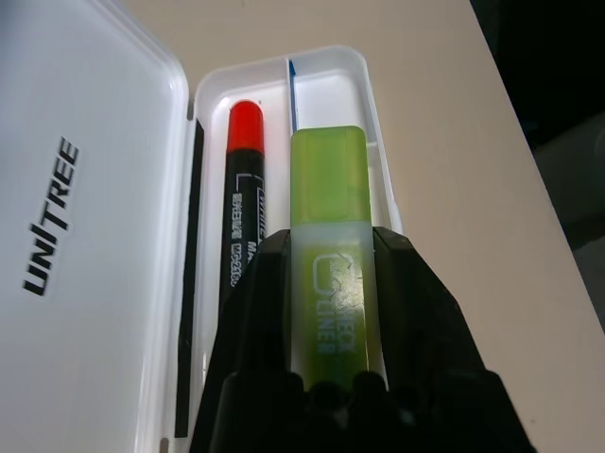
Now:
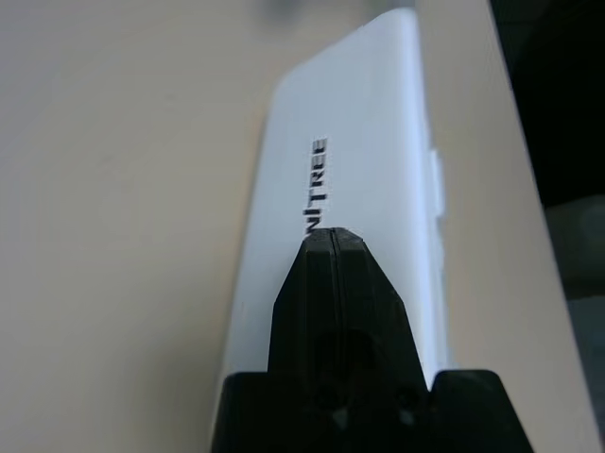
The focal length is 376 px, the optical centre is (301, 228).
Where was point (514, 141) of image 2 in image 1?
[470, 62]
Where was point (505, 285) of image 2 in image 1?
[479, 237]
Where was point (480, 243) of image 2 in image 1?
[443, 192]
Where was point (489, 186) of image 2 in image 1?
[445, 122]
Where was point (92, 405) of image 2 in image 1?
out of view
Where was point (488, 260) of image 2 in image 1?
[455, 212]
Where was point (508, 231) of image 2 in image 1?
[475, 171]
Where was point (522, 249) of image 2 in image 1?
[495, 189]
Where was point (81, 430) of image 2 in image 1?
out of view
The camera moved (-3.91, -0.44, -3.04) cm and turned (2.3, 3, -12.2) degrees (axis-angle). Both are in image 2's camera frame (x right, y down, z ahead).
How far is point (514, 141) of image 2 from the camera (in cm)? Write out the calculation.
In image 1: (470, 62)
Lens distortion: small
With the camera's turn undone = (470, 62) rotated by (-2.3, -3, 12.2) degrees = (473, 119)
Disparity in x = 473 - 514 = -41 px
Pixels from centre = 473 - 301 = 172 px
Depth = (focal length · move right - pixels from centre · move ahead) / disparity = (376 · (-3.91) - 172 · (-3.04)) / (-41) = (-1470.16 - (-522.88)) / (-41) = -947.28 / (-41) = 23.1 cm
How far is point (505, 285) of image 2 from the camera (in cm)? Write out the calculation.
In image 1: (479, 237)
Lens distortion: small
With the camera's turn undone = (479, 237) rotated by (-2.3, -3, 12.2) degrees = (449, 286)
Disparity in x = 449 - 505 = -56 px
Pixels from centre = 449 - 301 = 148 px
Depth = (focal length · move right - pixels from centre · move ahead) / disparity = (376 · (-3.91) - 148 · (-3.04)) / (-56) = (-1470.16 - (-449.92)) / (-56) = -1020.24 / (-56) = 18.2 cm
